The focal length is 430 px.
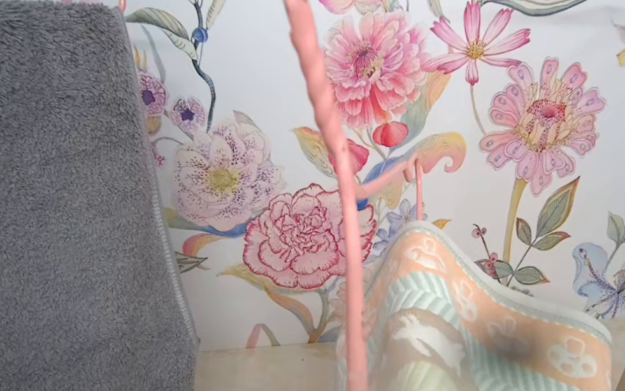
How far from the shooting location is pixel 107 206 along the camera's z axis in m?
0.316

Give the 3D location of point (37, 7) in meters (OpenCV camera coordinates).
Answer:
(-0.157, -0.100, 0.282)

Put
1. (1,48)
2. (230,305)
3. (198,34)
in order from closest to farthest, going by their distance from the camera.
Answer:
(1,48)
(198,34)
(230,305)

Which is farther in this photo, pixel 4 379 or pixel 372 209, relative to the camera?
pixel 372 209

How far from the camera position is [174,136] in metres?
0.465

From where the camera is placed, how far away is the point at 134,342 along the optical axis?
0.341m

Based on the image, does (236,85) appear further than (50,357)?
Yes

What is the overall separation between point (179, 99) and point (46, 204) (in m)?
0.187

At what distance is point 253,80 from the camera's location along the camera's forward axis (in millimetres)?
450

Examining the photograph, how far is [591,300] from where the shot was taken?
1.930ft

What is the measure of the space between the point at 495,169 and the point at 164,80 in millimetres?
374

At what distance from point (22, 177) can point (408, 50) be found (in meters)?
0.344

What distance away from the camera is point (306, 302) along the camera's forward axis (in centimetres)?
54.6

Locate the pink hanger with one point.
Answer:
(341, 168)

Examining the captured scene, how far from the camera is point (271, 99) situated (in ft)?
1.501

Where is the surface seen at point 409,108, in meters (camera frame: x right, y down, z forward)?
(0.109, -0.087, 0.469)

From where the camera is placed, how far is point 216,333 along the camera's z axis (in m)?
0.554

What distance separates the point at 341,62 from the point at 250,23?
9.2 cm
